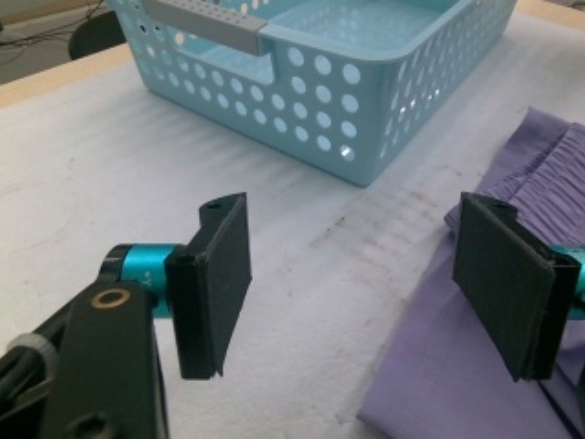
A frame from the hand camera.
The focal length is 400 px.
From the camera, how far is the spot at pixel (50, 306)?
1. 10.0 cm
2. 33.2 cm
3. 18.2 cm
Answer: 3.
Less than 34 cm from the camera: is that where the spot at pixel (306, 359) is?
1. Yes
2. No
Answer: 1.
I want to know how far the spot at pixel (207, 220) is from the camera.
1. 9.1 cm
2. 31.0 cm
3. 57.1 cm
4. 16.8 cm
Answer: 1.
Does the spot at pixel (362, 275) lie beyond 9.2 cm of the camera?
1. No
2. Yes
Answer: 2.
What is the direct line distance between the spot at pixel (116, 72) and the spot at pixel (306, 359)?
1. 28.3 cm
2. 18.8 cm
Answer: 1.
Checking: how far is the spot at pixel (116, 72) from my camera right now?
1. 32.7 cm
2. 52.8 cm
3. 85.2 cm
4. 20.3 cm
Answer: 1.
